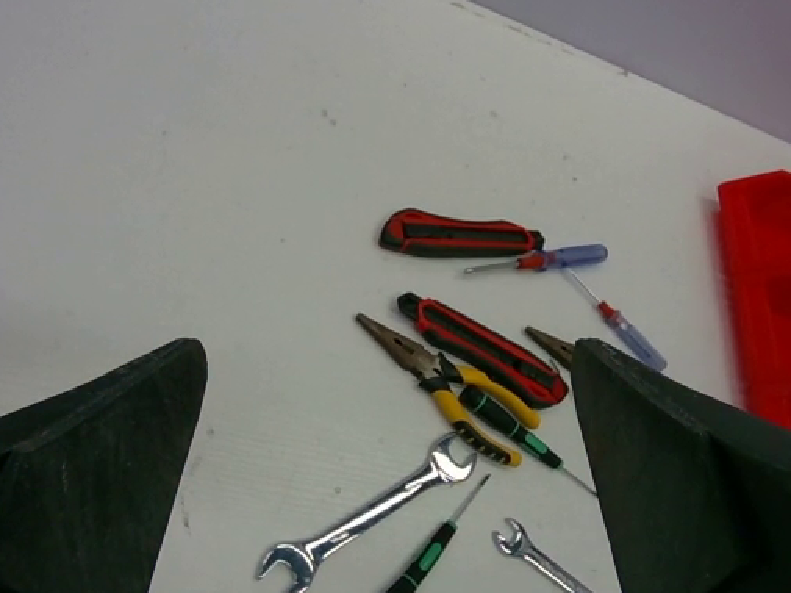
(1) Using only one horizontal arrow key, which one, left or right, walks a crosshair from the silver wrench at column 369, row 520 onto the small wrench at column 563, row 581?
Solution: Right
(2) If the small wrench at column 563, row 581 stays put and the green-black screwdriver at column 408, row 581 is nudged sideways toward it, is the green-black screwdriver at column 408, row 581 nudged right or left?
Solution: Right
